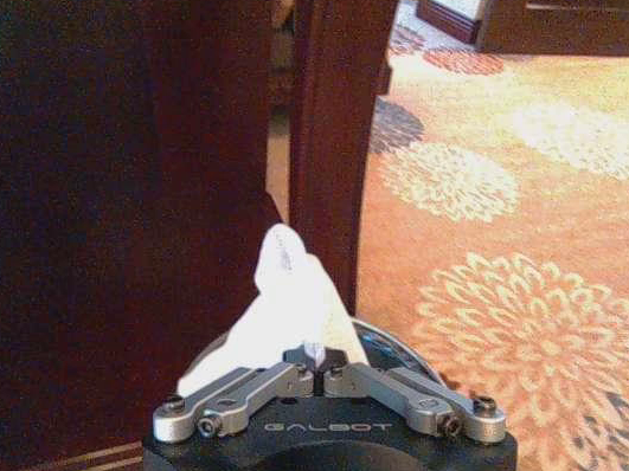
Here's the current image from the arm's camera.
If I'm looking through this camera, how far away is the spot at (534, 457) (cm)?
60.4 cm
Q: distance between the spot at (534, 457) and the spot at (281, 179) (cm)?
72.2 cm
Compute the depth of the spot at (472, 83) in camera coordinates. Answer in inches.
63.6 in
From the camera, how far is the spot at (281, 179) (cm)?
106.8 cm
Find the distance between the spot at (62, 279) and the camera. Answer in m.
0.661 m
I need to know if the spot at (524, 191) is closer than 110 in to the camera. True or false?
True
